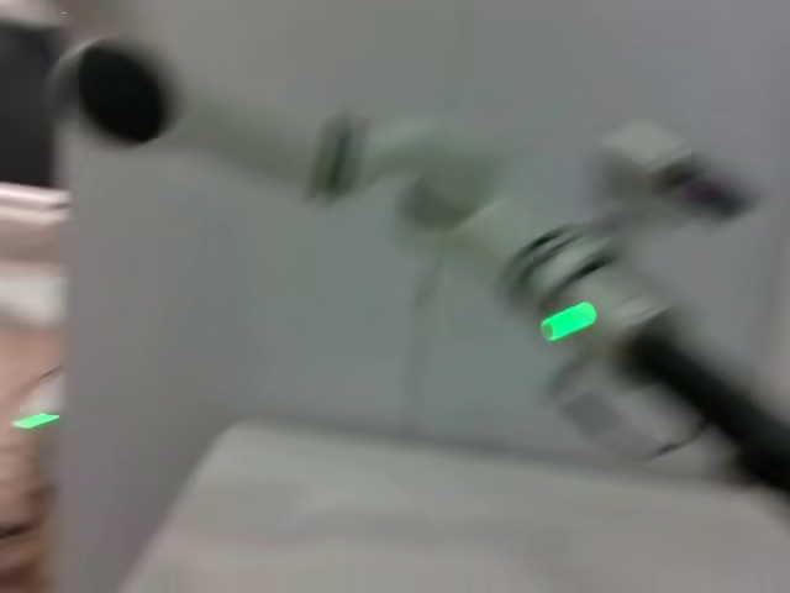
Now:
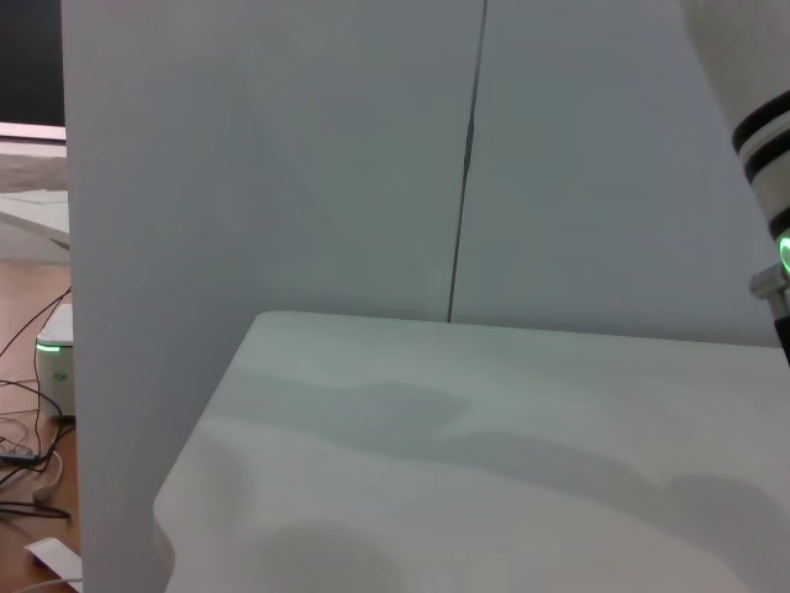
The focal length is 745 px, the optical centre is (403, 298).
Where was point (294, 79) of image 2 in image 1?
[290, 209]
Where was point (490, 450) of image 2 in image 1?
[432, 574]
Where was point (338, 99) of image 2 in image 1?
[329, 228]
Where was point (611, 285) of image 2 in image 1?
[572, 411]
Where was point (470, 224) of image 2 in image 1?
[443, 346]
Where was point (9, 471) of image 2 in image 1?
out of view
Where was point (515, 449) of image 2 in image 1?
[456, 574]
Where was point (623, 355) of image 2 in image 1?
[578, 480]
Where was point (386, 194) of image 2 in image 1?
[367, 314]
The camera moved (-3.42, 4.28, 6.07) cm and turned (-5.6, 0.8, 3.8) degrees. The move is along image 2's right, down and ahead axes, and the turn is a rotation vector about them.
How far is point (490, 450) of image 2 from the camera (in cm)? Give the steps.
Same point in image 1: (432, 574)
Lens distortion: small
With the camera's turn undone = (432, 574) rotated by (5.6, -0.8, -3.8) degrees = (436, 492)
Parallax in x = 436 - 490 = -54 px
Pixels from centre = 436 - 403 = 33 px
Depth = (focal length × move right - pixels from centre × move ahead) / parallax = (745 × (-3.42) - 33 × 6.07) / (-54) = (-2547.9 - 200.31) / (-54) = -2748.21 / (-54) = 50.9 cm
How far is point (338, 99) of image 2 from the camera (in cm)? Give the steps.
Same point in image 1: (329, 228)
Lens distortion: small
With the camera's turn undone = (329, 228) rotated by (5.6, -0.8, -3.8) degrees = (310, 159)
Parallax in y = 159 - 99 = 60 px
Pixels from centre = 159 - 298 = -139 px
Depth = (focal length × move down - pixels from centre × move ahead) / parallax = (745 × 4.28 - (-139) × 6.07) / 60 = (3188.6 - (-843.73)) / 60 = 4032.33 / 60 = 67.2 cm
